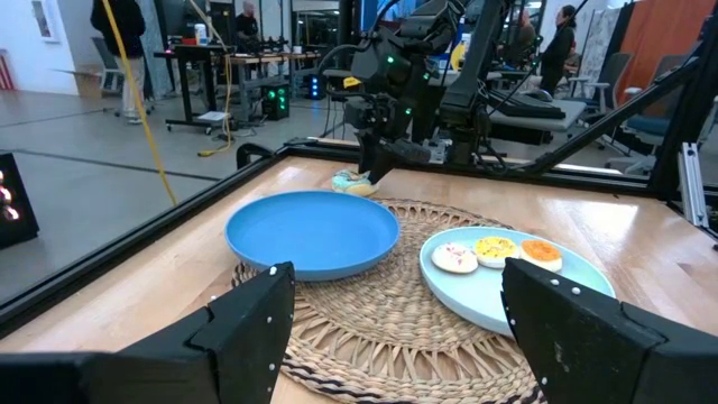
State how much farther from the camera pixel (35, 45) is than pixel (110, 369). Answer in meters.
About 4.648 meters.
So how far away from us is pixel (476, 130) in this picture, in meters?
About 0.678 meters.
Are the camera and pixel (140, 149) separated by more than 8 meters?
No.
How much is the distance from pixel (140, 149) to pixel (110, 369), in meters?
About 4.123 meters.
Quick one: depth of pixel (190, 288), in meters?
About 0.359 meters.
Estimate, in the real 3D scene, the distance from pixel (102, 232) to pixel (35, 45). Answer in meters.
About 4.371 meters.
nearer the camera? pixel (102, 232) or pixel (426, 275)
Pixel (426, 275).
